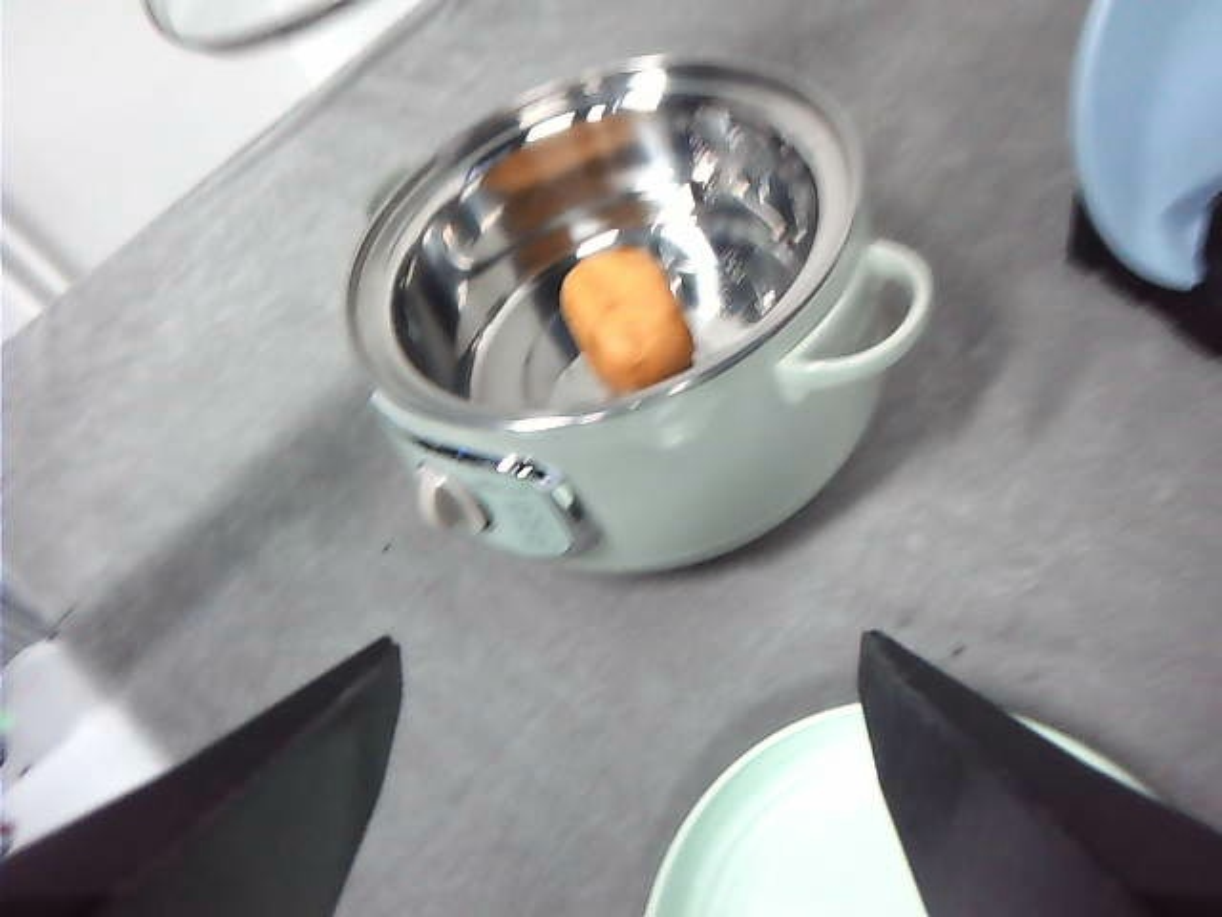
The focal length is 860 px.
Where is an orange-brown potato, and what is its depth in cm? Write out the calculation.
Position in the image: (621, 310)
Endpoints: (577, 341), (672, 296)
Apparent span = √((672 - 577)² + (341 - 296)²) = 105 px
Physical span ≈ 5.1 cm
Distance from the camera = focal length · physical span / apparent span = 860 · 5.1 / 105 = 41.8 cm
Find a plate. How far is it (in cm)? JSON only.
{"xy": [791, 835], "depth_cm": 33.1}
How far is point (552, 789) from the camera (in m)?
0.377
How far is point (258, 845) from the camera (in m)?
0.084
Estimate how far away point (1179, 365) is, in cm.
41.1
